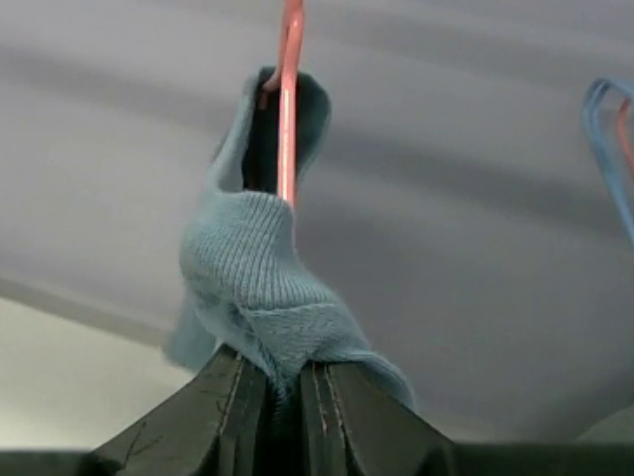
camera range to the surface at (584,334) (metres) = 0.57
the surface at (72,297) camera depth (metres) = 0.73
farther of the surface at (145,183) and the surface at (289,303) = surface at (145,183)
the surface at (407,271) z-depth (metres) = 0.58
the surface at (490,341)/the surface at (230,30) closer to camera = surface at (230,30)
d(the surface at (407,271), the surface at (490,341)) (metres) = 0.10
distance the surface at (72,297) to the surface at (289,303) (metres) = 0.67
